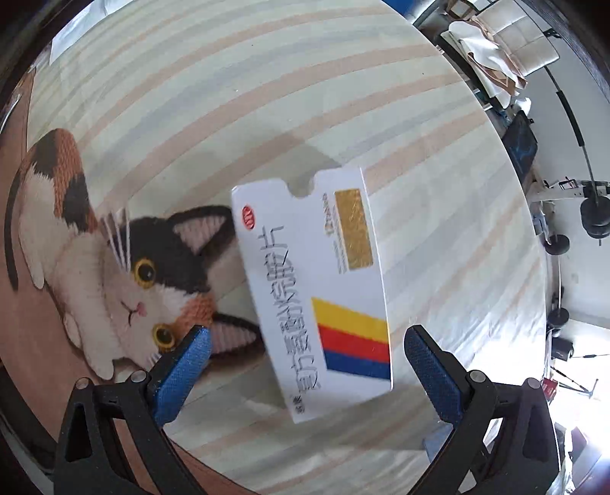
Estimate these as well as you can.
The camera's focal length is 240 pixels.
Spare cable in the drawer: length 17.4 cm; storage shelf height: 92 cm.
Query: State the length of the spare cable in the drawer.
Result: The spare cable in the drawer is 17.4 cm long.
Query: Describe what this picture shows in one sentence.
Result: A gripper with blue pads is held over a white box with yellow, red and blue stripes, which lies on a pale striped cloth beside a picture of a calico cat.
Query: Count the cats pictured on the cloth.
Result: One cat
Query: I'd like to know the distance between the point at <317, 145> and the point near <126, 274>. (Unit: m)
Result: 0.14 meters
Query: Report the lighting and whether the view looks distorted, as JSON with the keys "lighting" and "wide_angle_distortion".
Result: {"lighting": "bright", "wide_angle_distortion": true}
